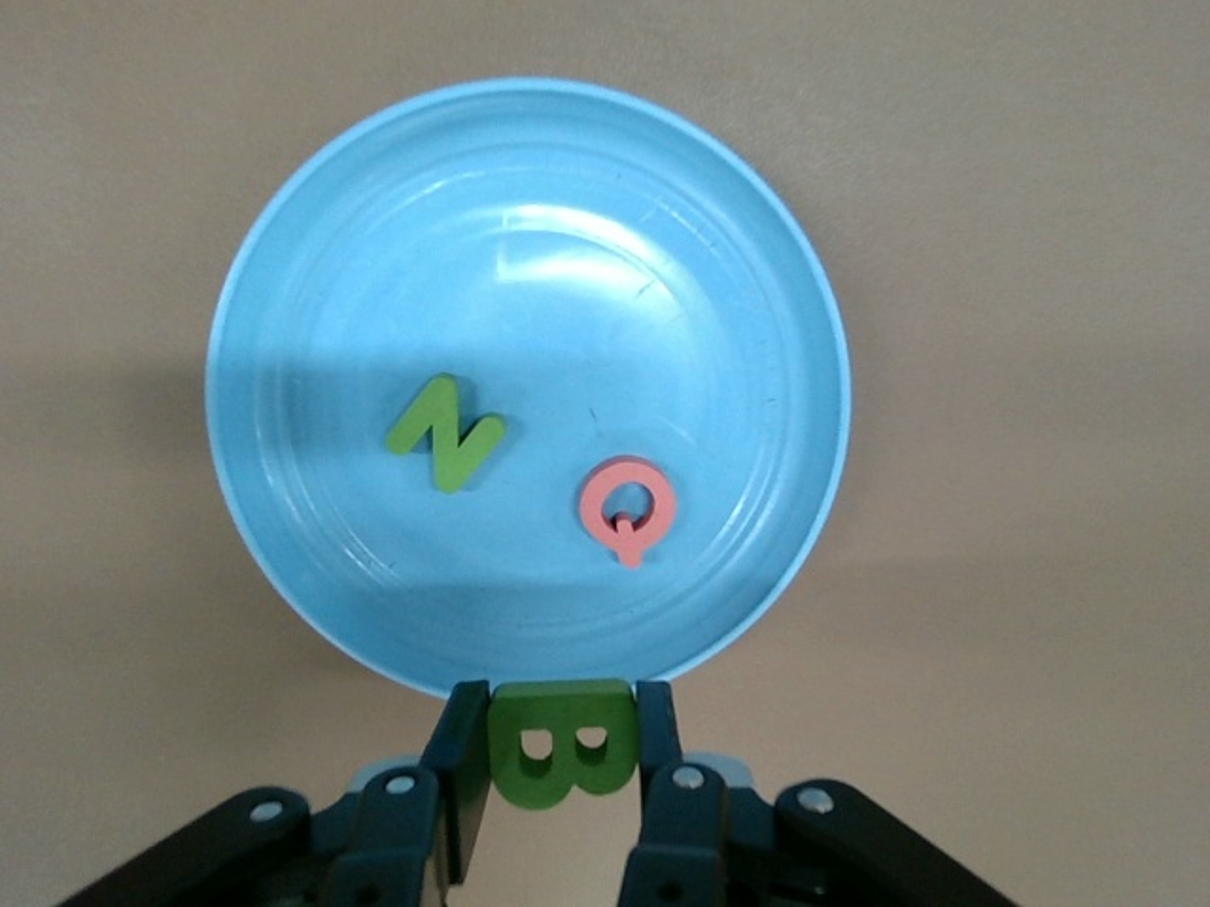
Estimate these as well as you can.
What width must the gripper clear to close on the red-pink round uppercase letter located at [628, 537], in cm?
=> Close to 3.3 centimeters.
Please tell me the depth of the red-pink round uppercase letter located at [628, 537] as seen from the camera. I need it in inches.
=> Depth: 9.9 inches.
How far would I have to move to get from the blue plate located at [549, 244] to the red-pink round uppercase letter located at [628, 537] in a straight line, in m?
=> Approximately 0.100 meters.
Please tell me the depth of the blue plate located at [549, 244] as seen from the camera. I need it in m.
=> I'd say 0.233 meters.
